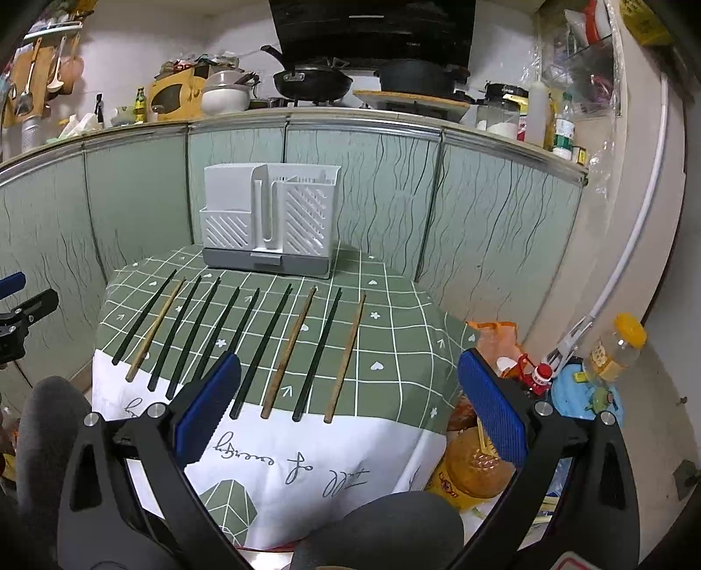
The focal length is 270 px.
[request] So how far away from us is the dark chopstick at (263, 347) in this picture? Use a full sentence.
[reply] The image puts the dark chopstick at (263, 347) at a depth of 30.7 centimeters.
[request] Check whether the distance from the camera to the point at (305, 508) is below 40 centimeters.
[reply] yes
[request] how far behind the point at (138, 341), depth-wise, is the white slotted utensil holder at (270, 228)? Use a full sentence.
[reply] The depth gap between the point at (138, 341) and the farther white slotted utensil holder at (270, 228) is 16.1 centimeters.
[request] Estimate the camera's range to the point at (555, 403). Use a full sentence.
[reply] The z-distance from the camera to the point at (555, 403) is 47.7 centimeters.
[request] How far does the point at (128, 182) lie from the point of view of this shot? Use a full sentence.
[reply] From the viewpoint of this photo, the point at (128, 182) is 61.6 centimeters away.
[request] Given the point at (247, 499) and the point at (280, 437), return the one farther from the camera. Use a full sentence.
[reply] In terms of distance to the camera, between the point at (247, 499) and the point at (280, 437) the larger belongs to the point at (280, 437).
